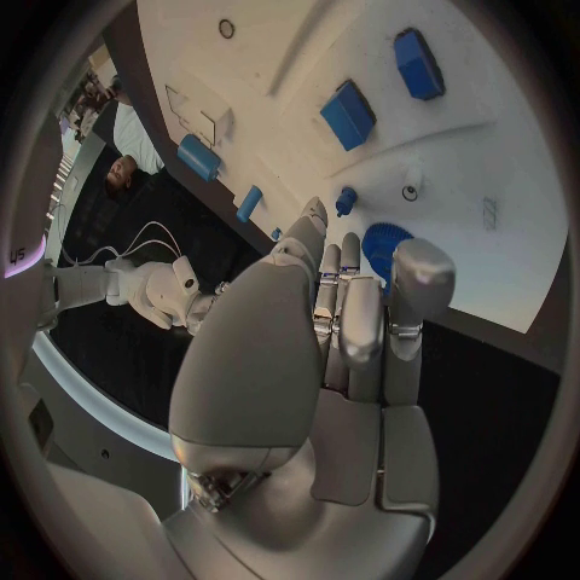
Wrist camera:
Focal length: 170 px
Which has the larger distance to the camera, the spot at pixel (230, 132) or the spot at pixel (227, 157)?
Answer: spot at pixel (227, 157)
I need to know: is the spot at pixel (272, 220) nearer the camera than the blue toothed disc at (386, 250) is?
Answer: No.
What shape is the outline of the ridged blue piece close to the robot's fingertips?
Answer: Round, like a disc
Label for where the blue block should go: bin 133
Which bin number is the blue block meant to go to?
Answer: Bin 133
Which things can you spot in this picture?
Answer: A grey robot hand, another white robot arm or hand, several blue objects on a white surface, some white cables and a person in the background.
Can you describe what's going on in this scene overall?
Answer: A grey robotic hand reaches toward a white surface where several blue objects are laid out. Another robotic limb and some white cables are off to the left, with a person in the background. The view is through a round, fisheye-like lens with dark edges.
